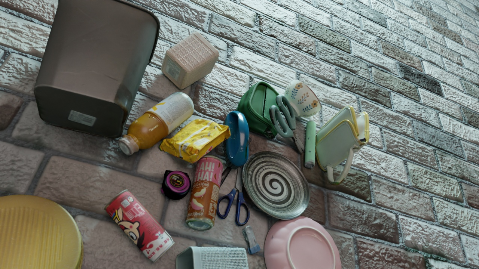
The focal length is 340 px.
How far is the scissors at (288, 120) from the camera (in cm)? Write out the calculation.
Edge pixels: (275, 98), (303, 153)
Physical size parallel to the image plane ≈ 15.7 cm
Size in pixels = √((303 - 275)² + (153 - 98)²) = 62 px
Distance from the camera = focal length · physical size / size in pixels = 340 · 15.7 / 62 = 86.1 cm
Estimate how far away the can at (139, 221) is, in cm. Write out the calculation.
Edge pixels: (114, 197), (164, 252)
Physical size parallel to the image plane ≈ 13.5 cm
Size in pixels = √((164 - 114)² + (252 - 197)²) = 74 px
Distance from the camera = focal length · physical size / size in pixels = 340 · 13.5 / 74 = 62.0 cm
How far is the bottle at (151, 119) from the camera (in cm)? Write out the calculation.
Edge pixels: (121, 151), (189, 97)
Physical size parallel to the image plane ≈ 18.6 cm
Size in pixels = √((189 - 121)² + (151 - 97)²) = 87 px
Distance from the camera = focal length · physical size / size in pixels = 340 · 18.6 / 87 = 72.7 cm
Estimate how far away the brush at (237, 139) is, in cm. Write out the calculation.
Edge pixels: (236, 110), (237, 167)
Physical size parallel to the image plane ≈ 13.0 cm
Size in pixels = √((237 - 236)² + (167 - 110)²) = 57 px
Distance from the camera = focal length · physical size / size in pixels = 340 · 13.0 / 57 = 77.5 cm
